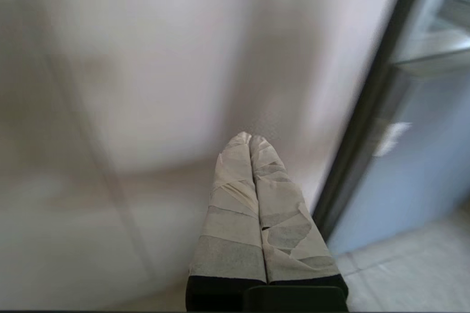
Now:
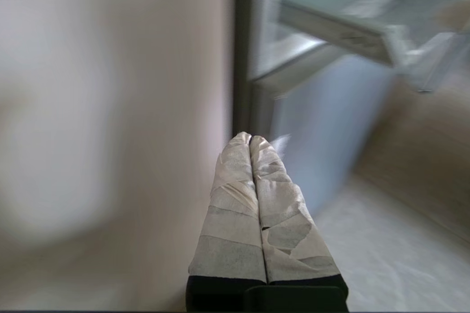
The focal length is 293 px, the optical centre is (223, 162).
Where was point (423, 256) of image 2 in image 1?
[426, 249]
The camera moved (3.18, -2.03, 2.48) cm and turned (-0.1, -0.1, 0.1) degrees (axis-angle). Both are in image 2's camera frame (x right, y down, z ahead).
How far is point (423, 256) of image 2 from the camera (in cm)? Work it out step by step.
Match in image 1: (426, 249)
Lens distortion: small
Without the rotation = (426, 249) rotated by (0.1, 0.1, -0.1) degrees = (427, 248)
Shift in y = 248 - 256 = -8 px, too small to triangulate
Depth ≈ 107.9 cm
